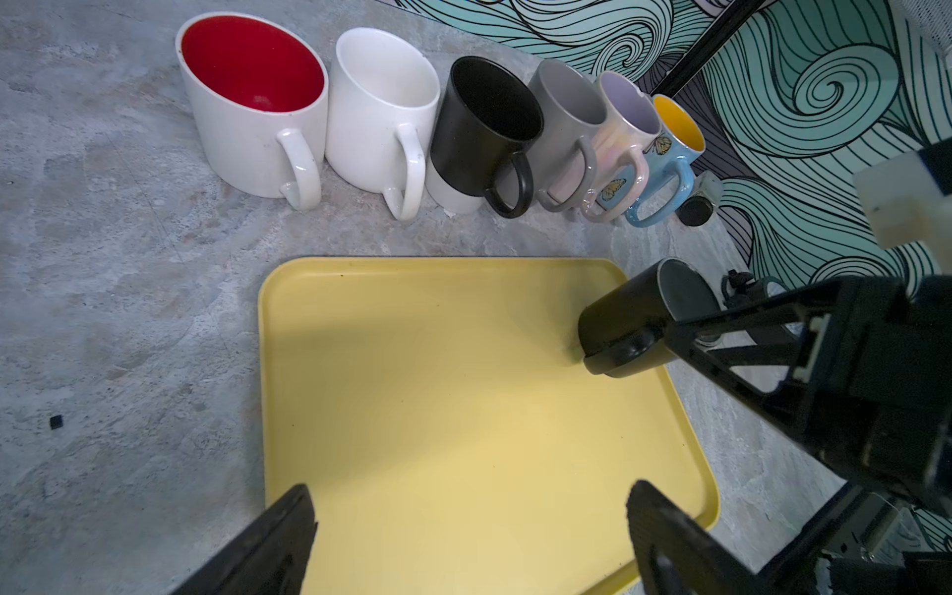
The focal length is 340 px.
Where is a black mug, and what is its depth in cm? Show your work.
Position in the image: (626, 313)
Endpoints: (584, 361), (708, 284)
Size in pixels = √((708 − 584)² + (361 − 284)²) = 146 px
Physical size ≈ 12.9 cm
Depth = focal length × physical size / size in pixels = 340 × 12.9 / 146 = 30.0 cm
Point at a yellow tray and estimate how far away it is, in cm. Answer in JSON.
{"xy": [471, 455], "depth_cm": 25.3}
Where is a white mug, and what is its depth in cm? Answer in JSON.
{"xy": [253, 71], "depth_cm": 24.5}
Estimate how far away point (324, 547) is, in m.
0.195
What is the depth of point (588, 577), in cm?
25.3
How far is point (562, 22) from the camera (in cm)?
57.3
